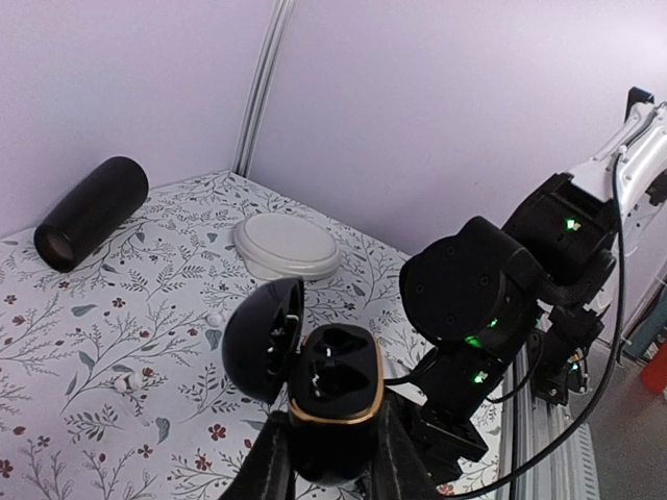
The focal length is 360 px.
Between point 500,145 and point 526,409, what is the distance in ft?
1.589

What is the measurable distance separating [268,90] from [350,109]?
0.219 metres

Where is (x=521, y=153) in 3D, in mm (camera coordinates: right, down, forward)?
(376, -180, 616)

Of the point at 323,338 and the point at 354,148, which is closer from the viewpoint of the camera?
the point at 323,338

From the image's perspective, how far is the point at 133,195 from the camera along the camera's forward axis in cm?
48.3

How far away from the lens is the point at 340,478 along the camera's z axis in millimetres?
79

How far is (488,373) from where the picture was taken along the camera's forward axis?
0.220 metres

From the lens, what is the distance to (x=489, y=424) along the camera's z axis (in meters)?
0.370

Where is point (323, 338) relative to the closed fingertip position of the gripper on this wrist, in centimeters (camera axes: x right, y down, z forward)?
(-0.2, -2.6, 0.3)

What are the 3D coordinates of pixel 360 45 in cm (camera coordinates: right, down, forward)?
(6.3, -42.5, 67.4)

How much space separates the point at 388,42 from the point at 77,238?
0.660 metres

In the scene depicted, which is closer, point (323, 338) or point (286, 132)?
point (323, 338)

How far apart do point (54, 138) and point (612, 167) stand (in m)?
0.667

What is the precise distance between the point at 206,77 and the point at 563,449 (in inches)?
34.34

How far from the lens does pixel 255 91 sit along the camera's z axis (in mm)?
782

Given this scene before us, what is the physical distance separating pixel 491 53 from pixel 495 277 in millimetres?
609

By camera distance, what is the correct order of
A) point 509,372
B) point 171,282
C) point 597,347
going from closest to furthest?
point 171,282 < point 509,372 < point 597,347

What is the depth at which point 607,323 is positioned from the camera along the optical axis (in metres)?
0.629

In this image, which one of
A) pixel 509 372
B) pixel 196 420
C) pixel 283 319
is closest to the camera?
pixel 283 319

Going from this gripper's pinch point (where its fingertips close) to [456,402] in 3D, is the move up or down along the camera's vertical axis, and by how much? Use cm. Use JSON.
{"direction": "down", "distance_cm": 5.9}

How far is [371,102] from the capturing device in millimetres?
706

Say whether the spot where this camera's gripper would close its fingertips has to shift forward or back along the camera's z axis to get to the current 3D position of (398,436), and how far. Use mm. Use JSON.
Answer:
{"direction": "back", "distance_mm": 18}

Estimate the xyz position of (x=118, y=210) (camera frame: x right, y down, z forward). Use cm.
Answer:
(-30.4, -4.9, 44.7)

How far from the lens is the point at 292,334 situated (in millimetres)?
92

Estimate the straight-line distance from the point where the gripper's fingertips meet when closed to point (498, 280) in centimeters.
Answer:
11.4

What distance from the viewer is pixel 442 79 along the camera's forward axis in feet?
2.073

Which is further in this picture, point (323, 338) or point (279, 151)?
point (279, 151)
